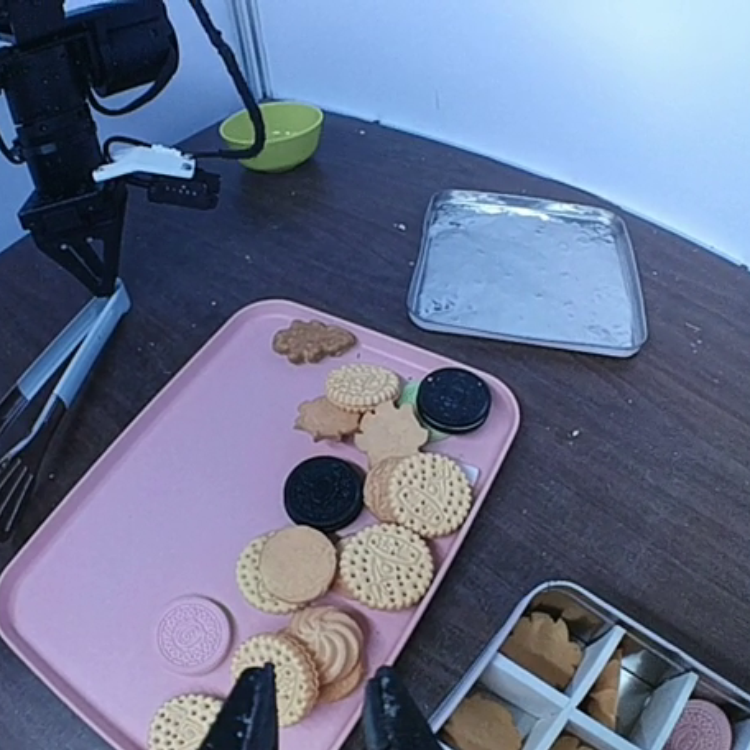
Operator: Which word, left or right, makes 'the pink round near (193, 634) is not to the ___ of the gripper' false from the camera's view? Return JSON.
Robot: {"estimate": "left"}
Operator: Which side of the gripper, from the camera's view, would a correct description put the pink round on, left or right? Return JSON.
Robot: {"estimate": "left"}
